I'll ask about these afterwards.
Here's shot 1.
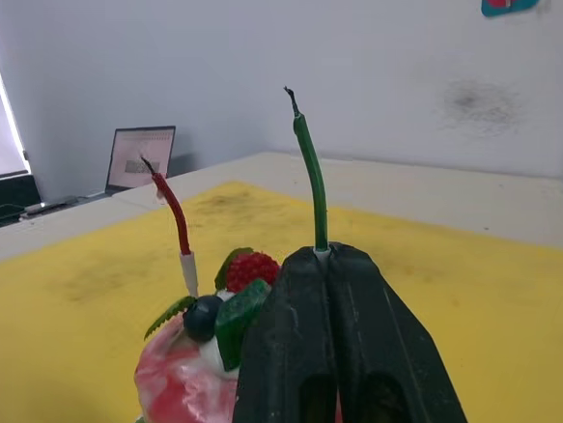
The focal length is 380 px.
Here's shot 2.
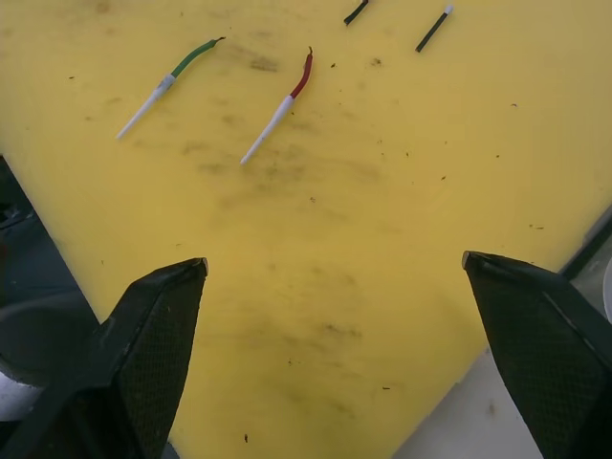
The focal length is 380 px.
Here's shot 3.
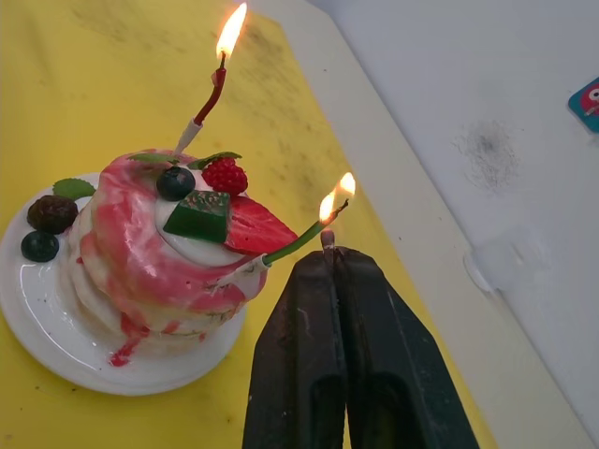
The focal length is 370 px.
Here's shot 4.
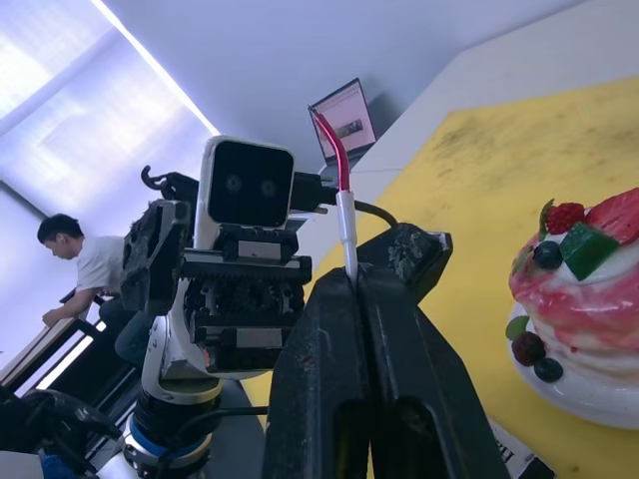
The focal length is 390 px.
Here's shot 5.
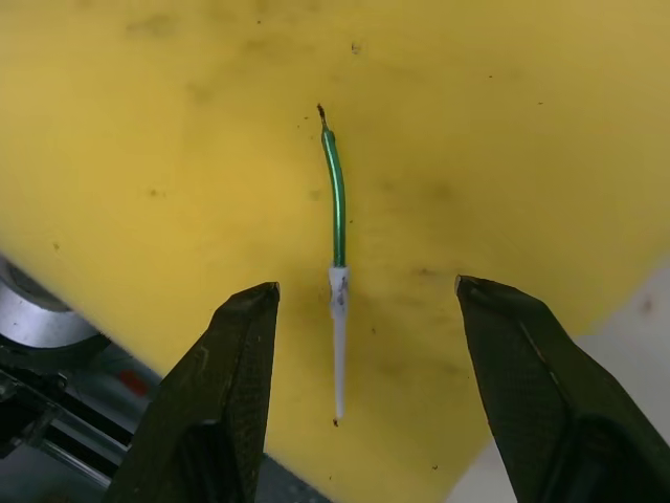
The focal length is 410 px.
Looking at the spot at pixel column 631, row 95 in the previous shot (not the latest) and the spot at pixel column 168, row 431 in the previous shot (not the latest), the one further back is the spot at pixel column 631, row 95 in the previous shot (not the latest).
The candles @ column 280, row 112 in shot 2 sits 187 mm from the camera.
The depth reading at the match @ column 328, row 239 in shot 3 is 108 mm.
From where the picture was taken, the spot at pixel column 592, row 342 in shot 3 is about 494 mm away.
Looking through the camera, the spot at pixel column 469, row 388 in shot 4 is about 62 mm away.
